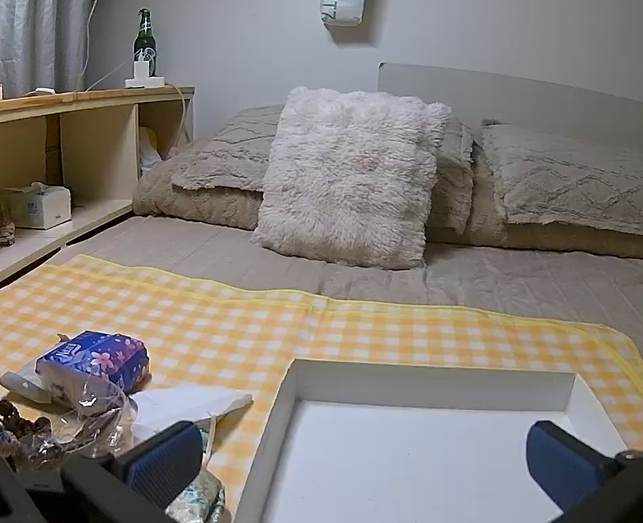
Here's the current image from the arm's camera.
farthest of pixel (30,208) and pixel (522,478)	pixel (30,208)
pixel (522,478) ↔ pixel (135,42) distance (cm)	151.0
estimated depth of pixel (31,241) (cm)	88.6
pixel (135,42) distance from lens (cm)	137.2
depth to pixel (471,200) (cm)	108.5
